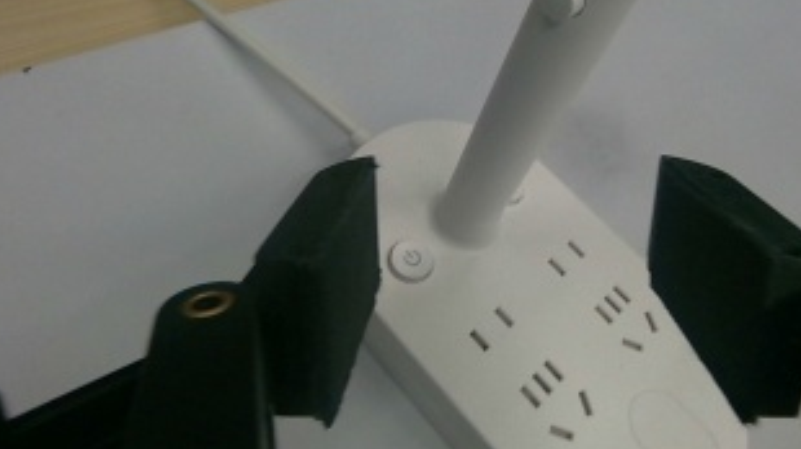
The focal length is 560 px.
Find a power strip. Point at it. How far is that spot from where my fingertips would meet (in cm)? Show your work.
Where the fingertips would meet: at (513, 200), depth ≈ 11.4 cm
Power strip: at (528, 341), depth ≈ 19.2 cm
Forward = object depth − fingertip depth = 19.2 − 11.4 = 7.8 cm
Right of the fingertips ≈ 1.2 cm
Down from the fingertips ≈ 5.4 cm
Total distance = √(forward² + right² + down²) = √(7.8² + 1.2² + 5.4²) = 9.6 cm
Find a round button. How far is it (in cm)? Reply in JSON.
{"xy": [409, 256], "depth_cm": 19.7}
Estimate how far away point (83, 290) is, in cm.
19.2
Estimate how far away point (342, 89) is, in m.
0.278
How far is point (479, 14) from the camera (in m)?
0.341
